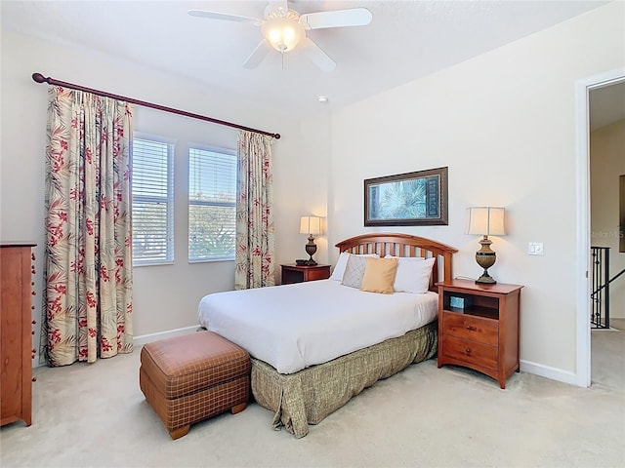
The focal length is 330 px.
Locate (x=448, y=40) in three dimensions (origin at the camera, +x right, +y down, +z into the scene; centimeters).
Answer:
(123, -176, 295)

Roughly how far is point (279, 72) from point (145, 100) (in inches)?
59.9

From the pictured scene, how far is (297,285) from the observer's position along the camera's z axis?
370 centimetres

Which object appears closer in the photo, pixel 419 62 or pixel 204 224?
pixel 419 62

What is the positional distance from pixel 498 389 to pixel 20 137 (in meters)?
4.62

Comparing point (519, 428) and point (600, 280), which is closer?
point (519, 428)

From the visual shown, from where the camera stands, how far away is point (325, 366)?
223 centimetres

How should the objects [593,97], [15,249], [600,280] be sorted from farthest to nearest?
[600,280] → [593,97] → [15,249]

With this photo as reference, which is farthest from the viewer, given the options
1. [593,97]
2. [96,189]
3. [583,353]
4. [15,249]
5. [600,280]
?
[600,280]

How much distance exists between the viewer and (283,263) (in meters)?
4.90

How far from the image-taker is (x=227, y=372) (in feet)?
7.10

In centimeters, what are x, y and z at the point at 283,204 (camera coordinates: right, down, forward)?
(-43, -45, 491)

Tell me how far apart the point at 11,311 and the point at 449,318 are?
3269 millimetres

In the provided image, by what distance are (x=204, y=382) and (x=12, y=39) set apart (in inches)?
135

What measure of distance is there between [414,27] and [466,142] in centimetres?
126

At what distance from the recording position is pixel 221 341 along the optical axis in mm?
2410

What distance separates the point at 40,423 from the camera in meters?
2.10

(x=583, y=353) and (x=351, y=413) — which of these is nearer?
(x=351, y=413)

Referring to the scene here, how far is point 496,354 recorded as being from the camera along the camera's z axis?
266cm

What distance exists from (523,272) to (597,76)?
1689 mm

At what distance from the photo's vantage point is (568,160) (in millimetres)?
2729

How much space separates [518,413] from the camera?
223cm

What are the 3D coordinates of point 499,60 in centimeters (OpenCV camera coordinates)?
(179, -166, 312)
